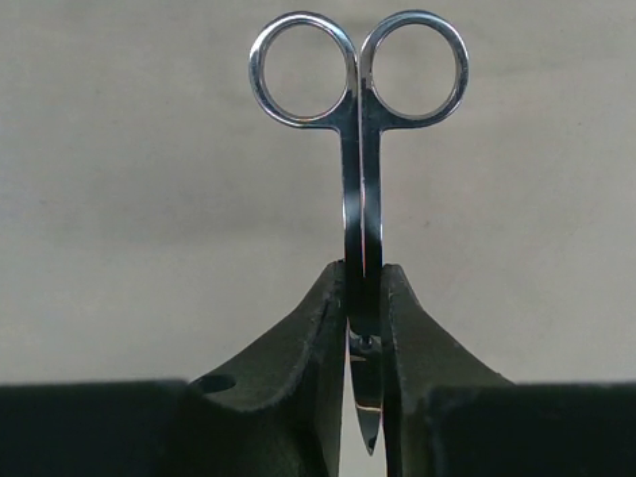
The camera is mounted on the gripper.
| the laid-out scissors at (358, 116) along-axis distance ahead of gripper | 2 centimetres |
